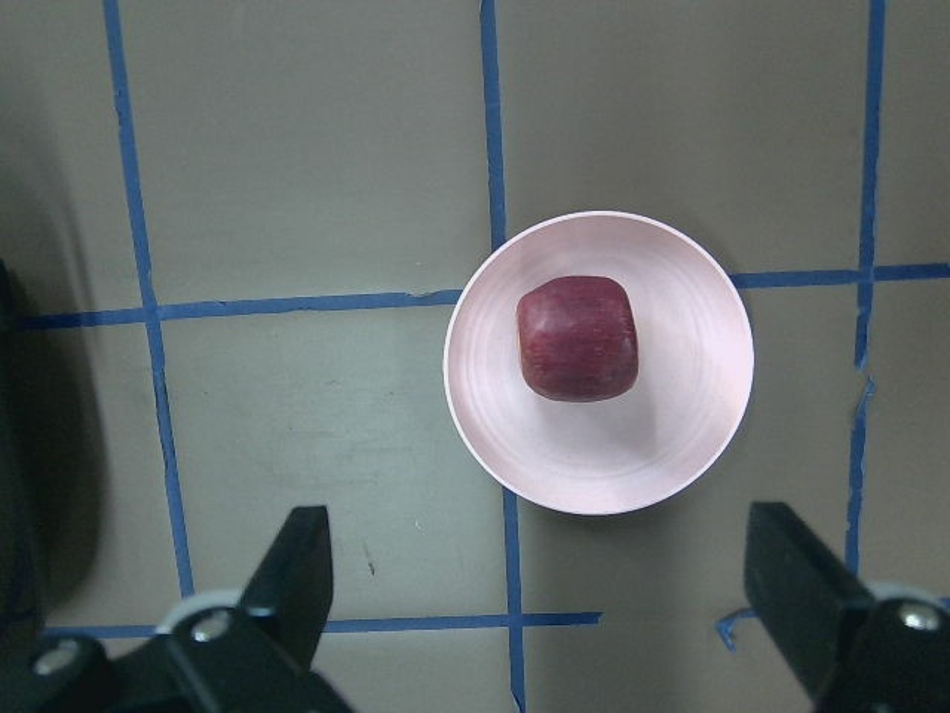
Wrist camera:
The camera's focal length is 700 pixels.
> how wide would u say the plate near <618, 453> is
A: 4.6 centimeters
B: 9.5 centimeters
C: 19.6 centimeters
C: 19.6 centimeters
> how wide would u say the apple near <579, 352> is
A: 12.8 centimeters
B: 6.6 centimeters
B: 6.6 centimeters
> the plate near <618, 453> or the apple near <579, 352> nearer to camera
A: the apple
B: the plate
A: the apple
